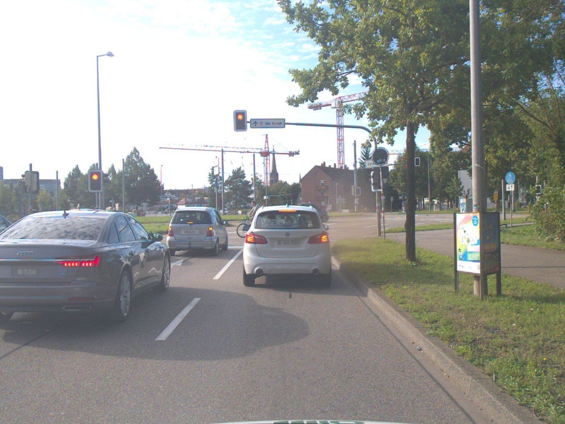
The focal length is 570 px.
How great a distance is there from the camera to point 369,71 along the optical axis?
33.4 feet

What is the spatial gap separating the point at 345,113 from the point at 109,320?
286 inches

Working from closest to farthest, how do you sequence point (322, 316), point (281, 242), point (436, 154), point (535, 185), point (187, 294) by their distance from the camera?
point (322, 316) < point (187, 294) < point (281, 242) < point (535, 185) < point (436, 154)

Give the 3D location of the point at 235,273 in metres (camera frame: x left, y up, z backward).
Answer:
(1.14, -1.41, -13.69)

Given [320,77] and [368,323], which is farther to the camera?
[320,77]

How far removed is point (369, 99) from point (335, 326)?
6.35 metres

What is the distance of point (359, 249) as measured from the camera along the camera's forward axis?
18.0 meters

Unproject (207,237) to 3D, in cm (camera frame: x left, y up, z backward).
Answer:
(243, -79, -1844)

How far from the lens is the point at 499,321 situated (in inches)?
262

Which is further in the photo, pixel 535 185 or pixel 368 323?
pixel 535 185

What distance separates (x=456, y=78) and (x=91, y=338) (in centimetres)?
905

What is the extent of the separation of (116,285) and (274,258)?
170 inches

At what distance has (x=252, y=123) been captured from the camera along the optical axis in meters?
28.5

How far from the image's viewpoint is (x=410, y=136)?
13.2 meters

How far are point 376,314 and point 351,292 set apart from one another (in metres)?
2.33

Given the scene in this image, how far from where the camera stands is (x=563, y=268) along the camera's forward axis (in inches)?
455

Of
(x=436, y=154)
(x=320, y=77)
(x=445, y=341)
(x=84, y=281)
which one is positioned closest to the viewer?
(x=445, y=341)

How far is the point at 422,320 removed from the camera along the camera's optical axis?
276 inches

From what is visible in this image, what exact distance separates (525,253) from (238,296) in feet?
28.3

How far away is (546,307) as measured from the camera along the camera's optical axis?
752cm

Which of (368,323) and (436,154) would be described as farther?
(436,154)

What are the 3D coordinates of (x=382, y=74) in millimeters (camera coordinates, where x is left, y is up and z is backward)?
(-1902, 2478, -10747)

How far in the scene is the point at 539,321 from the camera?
6.58 m
